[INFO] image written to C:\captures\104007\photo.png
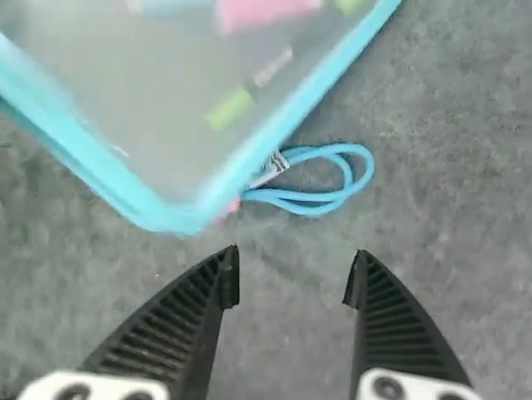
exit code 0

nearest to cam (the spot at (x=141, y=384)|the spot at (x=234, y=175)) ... spot at (x=141, y=384)
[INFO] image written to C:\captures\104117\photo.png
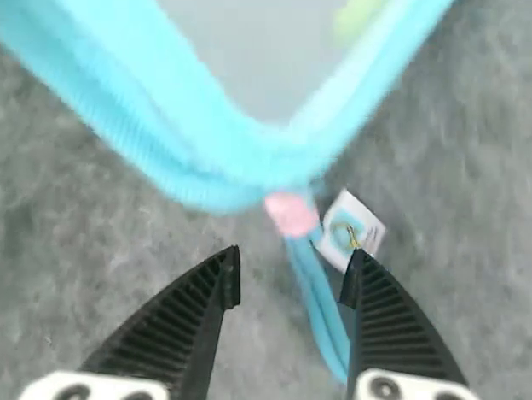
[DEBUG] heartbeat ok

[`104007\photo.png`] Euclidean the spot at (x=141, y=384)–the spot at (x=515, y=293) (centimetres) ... 28.8
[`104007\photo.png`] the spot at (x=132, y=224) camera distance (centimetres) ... 25.7
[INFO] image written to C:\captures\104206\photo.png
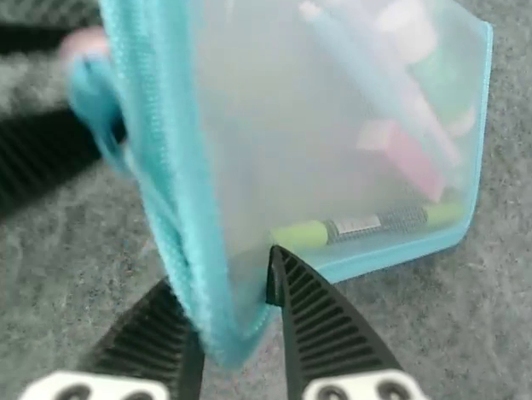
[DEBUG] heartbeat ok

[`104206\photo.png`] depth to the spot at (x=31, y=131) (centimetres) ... 9.5
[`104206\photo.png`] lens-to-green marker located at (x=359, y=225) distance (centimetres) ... 19.4
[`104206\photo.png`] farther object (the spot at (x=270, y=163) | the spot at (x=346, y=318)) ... spot at (x=270, y=163)
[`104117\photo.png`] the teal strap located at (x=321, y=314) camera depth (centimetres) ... 16.0
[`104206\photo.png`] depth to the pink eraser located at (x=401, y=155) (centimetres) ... 20.7
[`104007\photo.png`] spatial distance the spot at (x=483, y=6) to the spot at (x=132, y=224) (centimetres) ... 27.5
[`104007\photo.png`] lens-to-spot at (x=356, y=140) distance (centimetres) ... 25.6
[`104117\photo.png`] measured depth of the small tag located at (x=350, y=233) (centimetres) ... 16.3
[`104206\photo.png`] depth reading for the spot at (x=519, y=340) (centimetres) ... 22.5
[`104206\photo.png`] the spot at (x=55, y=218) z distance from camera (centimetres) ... 19.9
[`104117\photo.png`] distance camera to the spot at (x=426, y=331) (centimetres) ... 9.4
